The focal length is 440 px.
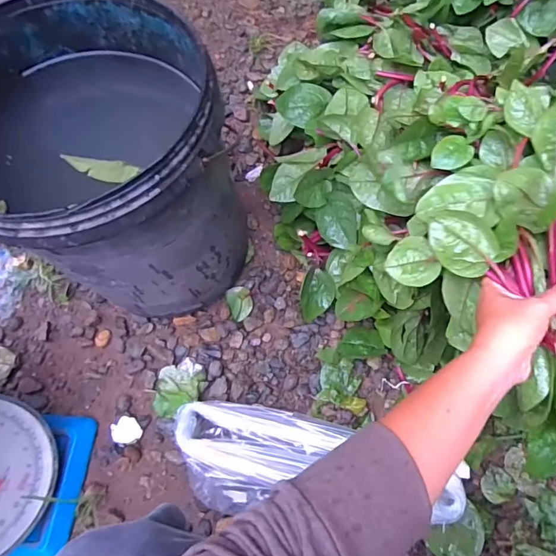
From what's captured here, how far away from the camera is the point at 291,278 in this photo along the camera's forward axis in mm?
760

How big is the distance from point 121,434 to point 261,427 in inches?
8.69

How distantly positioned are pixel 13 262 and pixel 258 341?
1.455 ft

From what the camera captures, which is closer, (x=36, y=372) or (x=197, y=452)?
(x=197, y=452)

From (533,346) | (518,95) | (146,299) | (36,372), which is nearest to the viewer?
(533,346)

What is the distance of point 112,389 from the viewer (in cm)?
73.6

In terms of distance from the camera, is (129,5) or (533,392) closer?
(533,392)

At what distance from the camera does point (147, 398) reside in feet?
2.370

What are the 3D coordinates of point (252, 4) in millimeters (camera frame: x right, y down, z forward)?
(-46, -608, 1017)

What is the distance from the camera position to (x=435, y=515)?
1.763 ft

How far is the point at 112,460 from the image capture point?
0.693 m

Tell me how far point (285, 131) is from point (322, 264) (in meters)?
0.242

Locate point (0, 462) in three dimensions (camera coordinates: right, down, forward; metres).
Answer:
(-0.351, 0.242, 0.617)

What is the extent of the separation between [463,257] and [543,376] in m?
0.134

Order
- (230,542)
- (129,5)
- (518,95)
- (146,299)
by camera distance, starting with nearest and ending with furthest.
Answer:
(230,542)
(518,95)
(129,5)
(146,299)

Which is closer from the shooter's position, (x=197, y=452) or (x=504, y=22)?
(x=197, y=452)

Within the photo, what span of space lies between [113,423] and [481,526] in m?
0.565

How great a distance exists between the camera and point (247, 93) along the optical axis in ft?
3.050

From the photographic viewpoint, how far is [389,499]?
28.3cm

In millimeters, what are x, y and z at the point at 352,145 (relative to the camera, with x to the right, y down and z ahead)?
(115, -194, 650)

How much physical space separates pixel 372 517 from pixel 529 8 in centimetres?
75.8

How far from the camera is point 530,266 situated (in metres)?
0.397

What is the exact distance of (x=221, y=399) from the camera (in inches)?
27.55
